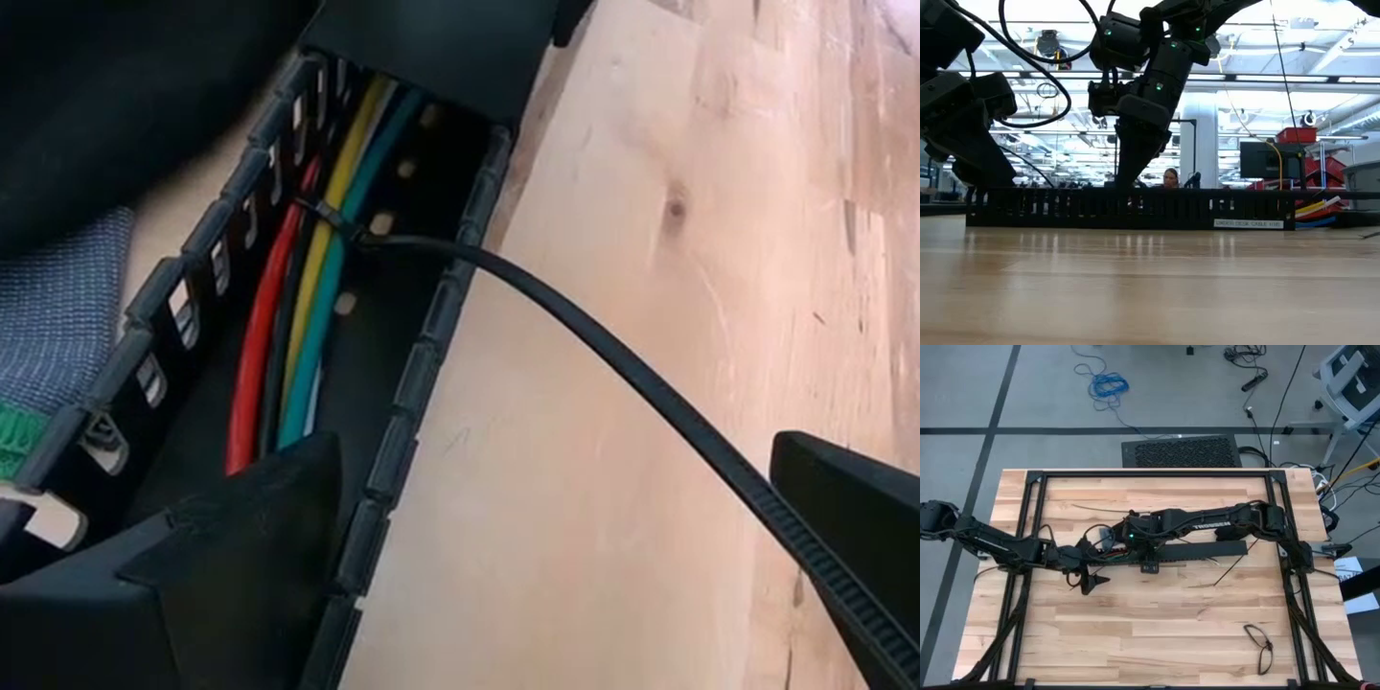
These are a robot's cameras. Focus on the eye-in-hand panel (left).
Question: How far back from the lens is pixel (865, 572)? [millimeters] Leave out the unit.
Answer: 78

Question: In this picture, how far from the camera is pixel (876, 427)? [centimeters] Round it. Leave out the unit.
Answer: 18

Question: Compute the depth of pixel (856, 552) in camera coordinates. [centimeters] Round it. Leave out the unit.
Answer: 8

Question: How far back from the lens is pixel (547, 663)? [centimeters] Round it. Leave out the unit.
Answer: 13

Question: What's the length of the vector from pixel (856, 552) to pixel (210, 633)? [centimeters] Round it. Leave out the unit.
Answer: 8

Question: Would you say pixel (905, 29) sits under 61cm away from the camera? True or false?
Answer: True

